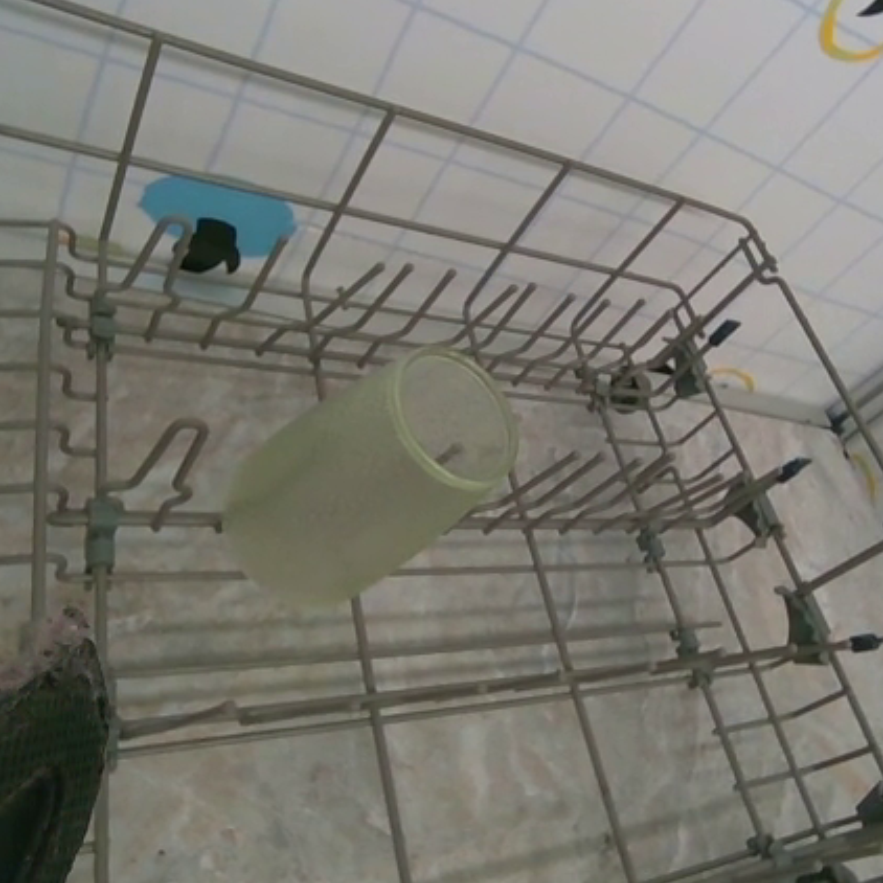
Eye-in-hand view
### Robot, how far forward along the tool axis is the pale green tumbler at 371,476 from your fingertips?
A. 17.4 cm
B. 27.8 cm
A.

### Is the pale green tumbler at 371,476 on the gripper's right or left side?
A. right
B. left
B.

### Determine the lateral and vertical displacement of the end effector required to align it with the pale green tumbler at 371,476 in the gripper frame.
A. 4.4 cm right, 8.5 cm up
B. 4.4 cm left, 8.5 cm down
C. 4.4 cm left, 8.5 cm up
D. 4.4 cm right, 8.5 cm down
B.

